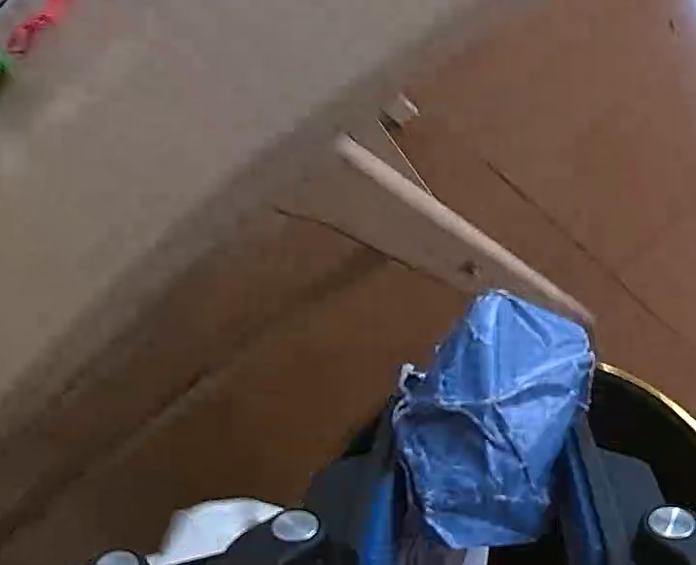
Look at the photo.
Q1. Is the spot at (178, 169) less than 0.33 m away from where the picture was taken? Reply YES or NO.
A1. YES

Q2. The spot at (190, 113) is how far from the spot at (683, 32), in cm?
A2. 73.6 cm

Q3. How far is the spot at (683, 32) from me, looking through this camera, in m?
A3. 0.664 m

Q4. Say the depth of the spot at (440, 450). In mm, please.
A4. 103 mm

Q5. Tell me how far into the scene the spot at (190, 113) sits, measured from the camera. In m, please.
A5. 0.207 m

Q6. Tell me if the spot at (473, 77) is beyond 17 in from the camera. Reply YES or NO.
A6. YES

